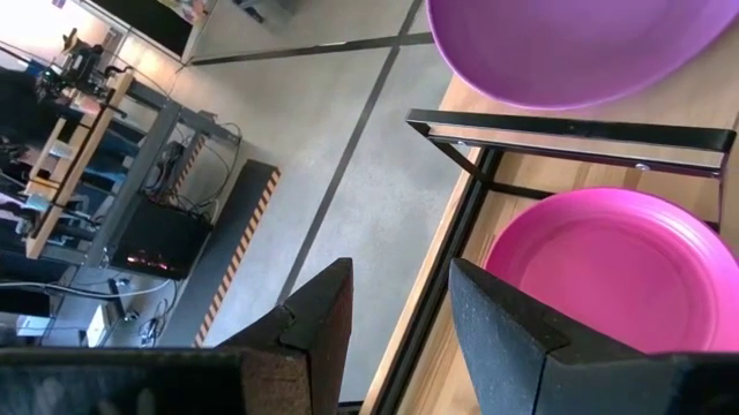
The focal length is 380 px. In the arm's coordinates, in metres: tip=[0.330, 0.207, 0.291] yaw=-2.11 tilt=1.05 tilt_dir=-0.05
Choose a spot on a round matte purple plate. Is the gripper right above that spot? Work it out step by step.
Round matte purple plate: pixel (550, 53)
Going straight down, the gripper lands at: (612, 372)
Gap right in the image ≈ 0.046 m, after correcting for the viewing angle (in raw pixels, the point is left of the landing spot)
Gap up in the image ≈ 0.209 m
Image right, in the arm's axes = (cos(yaw), sin(yaw)) = (cos(-2.11), sin(-2.11)) = (-0.513, -0.858)
Image up, in the arm's axes = (-sin(yaw), cos(yaw)) = (0.858, -0.513)
Move = gap right × image right + gap up × image up = 0.046 × (-0.513, -0.858) + 0.209 × (0.858, -0.513) = (0.156, -0.147) m
Target = tip + move = (0.330, 0.207) + (0.156, -0.147) = (0.486, 0.060) m
Distance to move = √(0.156² + (-0.147)²) = 0.214 m
Lined up (within 0.02 m)? 0.214 ≥ 0.02, so no
